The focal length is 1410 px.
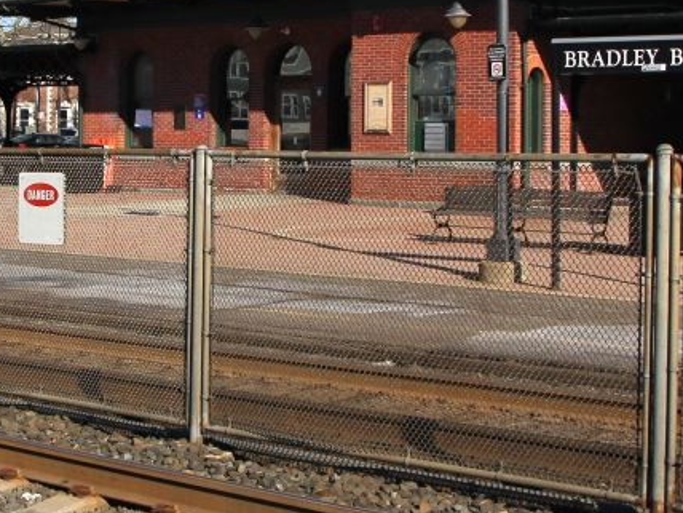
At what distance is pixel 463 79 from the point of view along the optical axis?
2695 centimetres

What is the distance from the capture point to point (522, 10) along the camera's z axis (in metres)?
26.1

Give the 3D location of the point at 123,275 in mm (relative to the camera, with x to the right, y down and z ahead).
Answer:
(-1564, 131, 10372)

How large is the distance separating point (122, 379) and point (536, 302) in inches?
117

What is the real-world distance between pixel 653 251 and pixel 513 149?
19094 mm

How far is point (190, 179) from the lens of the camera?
8.62 meters

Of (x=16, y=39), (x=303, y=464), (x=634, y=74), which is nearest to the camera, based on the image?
(x=303, y=464)

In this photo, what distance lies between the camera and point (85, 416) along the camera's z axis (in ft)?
32.1

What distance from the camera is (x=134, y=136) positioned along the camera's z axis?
3422cm

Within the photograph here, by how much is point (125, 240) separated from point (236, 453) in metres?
2.03

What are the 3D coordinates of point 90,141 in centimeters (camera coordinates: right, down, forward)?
(-600, -277, 3427)

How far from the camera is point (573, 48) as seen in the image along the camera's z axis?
25.3 m

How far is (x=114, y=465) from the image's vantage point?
7.91 metres

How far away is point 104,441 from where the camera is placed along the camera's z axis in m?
9.31

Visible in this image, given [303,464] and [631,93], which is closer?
[303,464]

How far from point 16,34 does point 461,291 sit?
5618 centimetres

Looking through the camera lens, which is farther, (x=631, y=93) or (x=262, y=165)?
(x=631, y=93)

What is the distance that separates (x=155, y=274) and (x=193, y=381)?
1478 mm

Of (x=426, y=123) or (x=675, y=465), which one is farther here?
(x=426, y=123)

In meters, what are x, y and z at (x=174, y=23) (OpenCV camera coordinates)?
(-3.85, -5.39, 32.77)

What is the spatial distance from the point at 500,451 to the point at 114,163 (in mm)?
3653

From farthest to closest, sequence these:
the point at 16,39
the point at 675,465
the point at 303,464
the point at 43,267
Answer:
the point at 16,39 → the point at 43,267 → the point at 303,464 → the point at 675,465

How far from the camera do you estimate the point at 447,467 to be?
7544 millimetres
